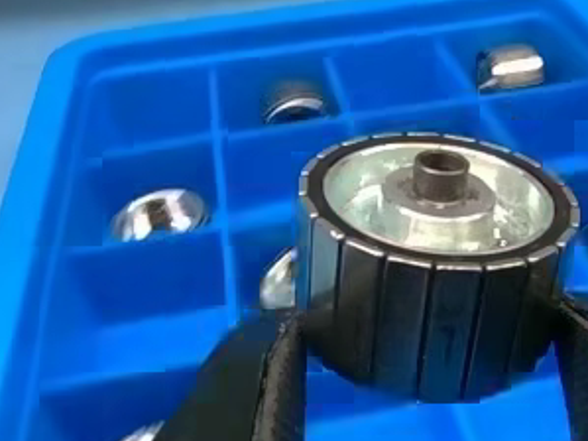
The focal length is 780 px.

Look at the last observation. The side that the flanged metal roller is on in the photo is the right.
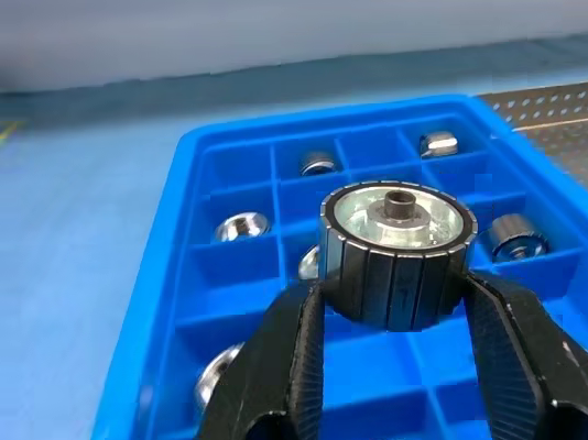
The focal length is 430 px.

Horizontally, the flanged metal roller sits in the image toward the right.
